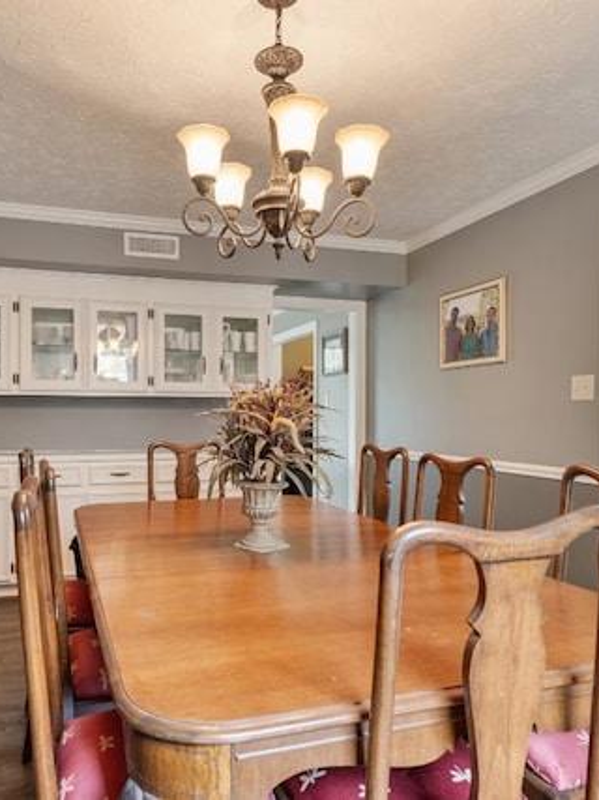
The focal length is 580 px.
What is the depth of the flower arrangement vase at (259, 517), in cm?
173.8
